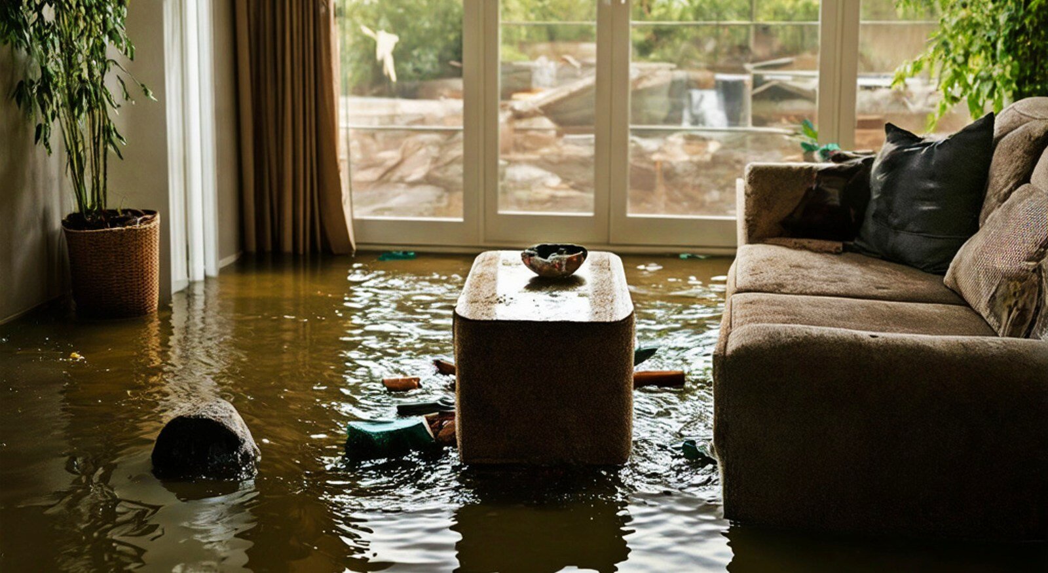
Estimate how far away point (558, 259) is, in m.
3.40
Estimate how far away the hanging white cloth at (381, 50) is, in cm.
604.3
